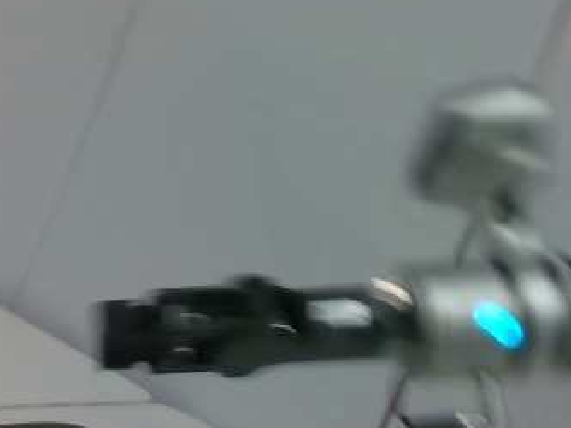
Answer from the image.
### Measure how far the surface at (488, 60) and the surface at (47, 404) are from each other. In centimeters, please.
~45 cm

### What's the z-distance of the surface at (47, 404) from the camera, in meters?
~0.75 m

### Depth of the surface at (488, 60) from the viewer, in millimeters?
~874 mm

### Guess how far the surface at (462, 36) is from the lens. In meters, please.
~0.88 m

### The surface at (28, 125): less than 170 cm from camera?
yep

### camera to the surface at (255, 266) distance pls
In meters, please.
~0.92 m

